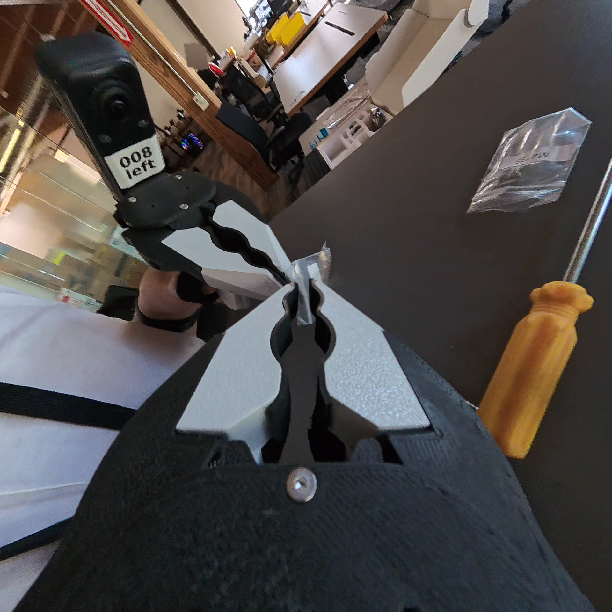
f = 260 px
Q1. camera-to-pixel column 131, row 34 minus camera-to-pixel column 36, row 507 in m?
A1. The depth gap between pixel column 36, row 507 and the farther pixel column 131, row 34 is 2.007m.

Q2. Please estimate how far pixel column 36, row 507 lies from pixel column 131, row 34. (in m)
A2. A string stretched from pixel column 36, row 507 to pixel column 131, row 34 would measure 3.374m.

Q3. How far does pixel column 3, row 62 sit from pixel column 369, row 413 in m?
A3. Going straight from pixel column 369, row 413 to pixel column 3, row 62 covers 7.580m.

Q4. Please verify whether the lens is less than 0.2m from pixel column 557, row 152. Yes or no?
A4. Yes

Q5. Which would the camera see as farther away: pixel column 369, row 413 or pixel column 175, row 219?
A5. Between pixel column 369, row 413 and pixel column 175, row 219, the object deeper in the scene is pixel column 175, row 219.

